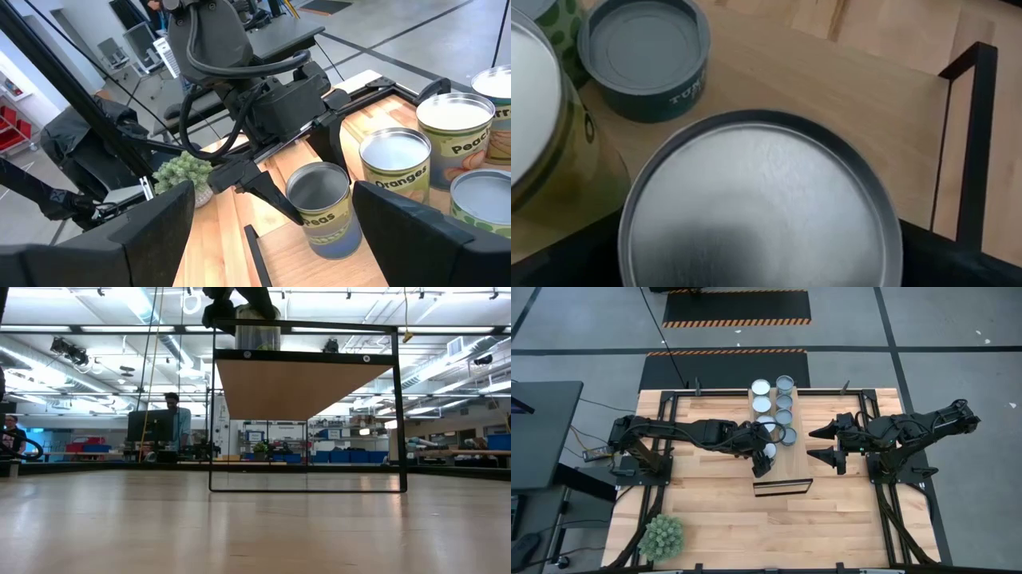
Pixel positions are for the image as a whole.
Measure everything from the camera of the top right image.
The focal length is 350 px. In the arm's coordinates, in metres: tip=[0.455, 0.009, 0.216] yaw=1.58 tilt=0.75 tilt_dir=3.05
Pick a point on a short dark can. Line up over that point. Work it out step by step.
Short dark can: pixel (645, 50)
Where the gripper would land: (758, 227)
Offset right in the picture ~ -0.048 m
Offset up in the picture ~ 0.101 m
Picture right, in the arm's axes = (cos(yaw), sin(yaw)) = (cos(1.58), sin(1.58)) = (-0.009, 1.000)
Picture up, in the arm's axes = (-sin(yaw), cos(yaw)) = (-1.000, -0.009)
Move = offset right * picture right + offset up * picture up = -0.048 * (-0.009, 1.000) + 0.101 * (-1.000, -0.009) = (-0.101, -0.049) m
New position = tip + move = (0.455, 0.009) + (-0.101, -0.049) = (0.354, -0.040) m
Distance to move = sqrt((-0.101)**2 + (-0.049)**2) = 0.112 m
Lined up before moving (within 0.02 m)? 0.112 >= 0.02, so no
